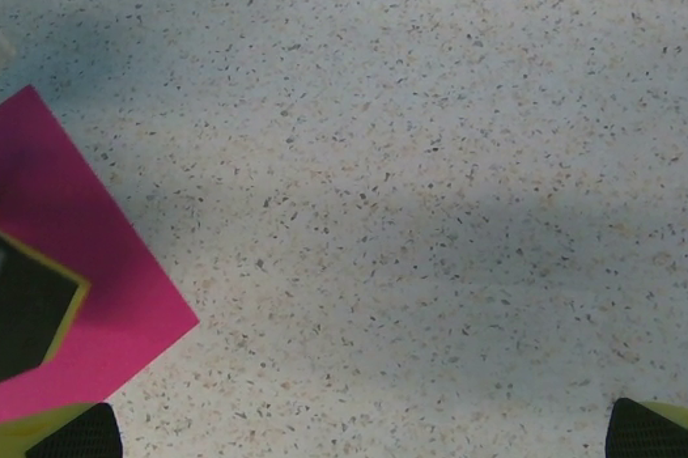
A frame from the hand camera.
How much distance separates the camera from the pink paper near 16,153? 0.284 meters.
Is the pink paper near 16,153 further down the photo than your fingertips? No.
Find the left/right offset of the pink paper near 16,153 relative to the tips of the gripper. Left 0.193 meters.
